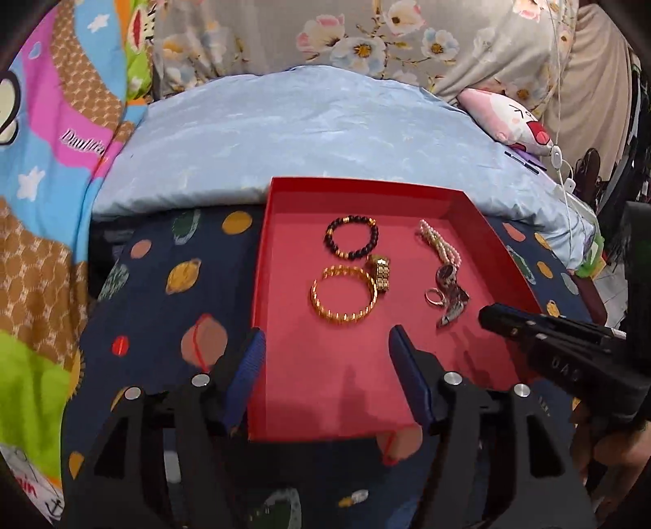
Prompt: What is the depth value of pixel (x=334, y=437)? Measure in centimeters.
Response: about 14.0 cm

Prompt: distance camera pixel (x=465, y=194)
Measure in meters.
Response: about 0.278 m

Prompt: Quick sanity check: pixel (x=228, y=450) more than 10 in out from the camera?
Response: no

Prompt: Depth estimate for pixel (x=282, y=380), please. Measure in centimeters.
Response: about 16.5 cm

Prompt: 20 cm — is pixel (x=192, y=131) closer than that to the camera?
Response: no

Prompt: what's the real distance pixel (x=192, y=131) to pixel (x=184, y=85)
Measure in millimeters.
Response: about 671 mm

